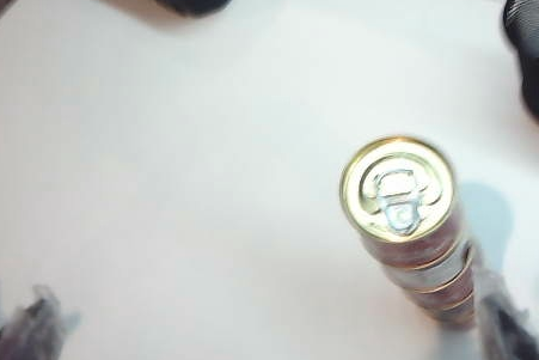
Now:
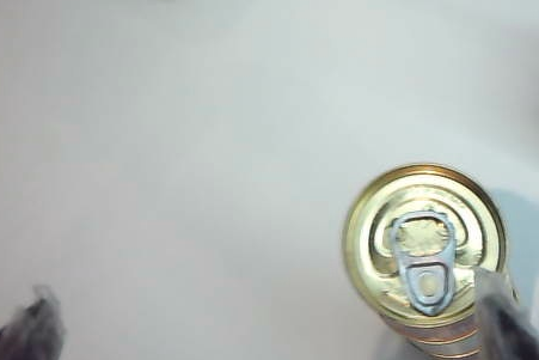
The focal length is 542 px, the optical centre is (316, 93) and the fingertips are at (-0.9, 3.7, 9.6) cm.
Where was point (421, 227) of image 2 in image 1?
[396, 178]
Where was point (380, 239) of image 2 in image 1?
[367, 188]
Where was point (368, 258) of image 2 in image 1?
[359, 202]
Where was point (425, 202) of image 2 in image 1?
[399, 162]
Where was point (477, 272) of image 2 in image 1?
[436, 208]
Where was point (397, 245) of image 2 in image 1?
[379, 191]
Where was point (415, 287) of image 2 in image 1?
[391, 218]
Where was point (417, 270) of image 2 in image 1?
[393, 207]
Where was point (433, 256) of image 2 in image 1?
[404, 197]
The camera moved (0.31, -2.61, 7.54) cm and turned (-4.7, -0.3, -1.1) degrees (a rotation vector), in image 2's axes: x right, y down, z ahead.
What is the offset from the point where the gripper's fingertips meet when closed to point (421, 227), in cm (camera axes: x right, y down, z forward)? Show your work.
Same point in image 1: (396, 178)
Lens distortion: small
Corrected for the turn = (396, 178) rotated by (4.7, 0.3, 1.1) degrees = (397, 135)
Parallax in y = 135 - 227 = -92 px
Pixels from centre = 135 - 93 = 42 px
Depth = (focal length * move down - pixels from centre * move ahead) / parallax = (542 * (-2.61) - 42 * 7.54) / (-92) = (-1414.62 - 316.68) / (-92) = -1731.3 / (-92) = 18.8 cm
Right of the camera = (x - centre x) * depth / focal length = (421 - 316) * 18.8 / 542 = 3.6 cm
Down from the camera = (y - centre y) * depth / focal length = (227 - 93) * 18.8 / 542 = 4.6 cm
From the fingertips = (right, down, depth) - fingertips = (3.6, 4.6, 18.8) - (-0.9, 3.7, 9.6) = (4.5, 0.9, 9.2) cm
Would the fingertips close on that exact spot? no
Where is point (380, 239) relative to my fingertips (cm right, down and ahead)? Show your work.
Same point in image 1: (367, 188)
Lens distortion: small
Corrected for the turn = (367, 188) rotated by (4.7, 0.3, 1.1) degrees = (368, 144)
Parallax in y = 144 - 239 = -95 px
Pixels from centre = 144 - 93 = 51 px
Depth = (focal length * move down - pixels from centre * move ahead) / parallax = (542 * (-2.61) - 51 * 7.54) / (-95) = (-1414.62 - 384.54) / (-95) = -1799.16 / (-95) = 18.9 cm
Right of the camera = (x - centre x) * depth / focal length = (380 - 316) * 18.9 / 542 = 2.2 cm
Down from the camera = (y - centre y) * depth / focal length = (239 - 93) * 18.9 / 542 = 5.1 cm
From the fingertips = (right, down, depth) - fingertips = (2.2, 5.1, 18.9) - (-0.9, 3.7, 9.6) = (3.1, 1.4, 9.3) cm
Would the fingertips close on that exact spot? no
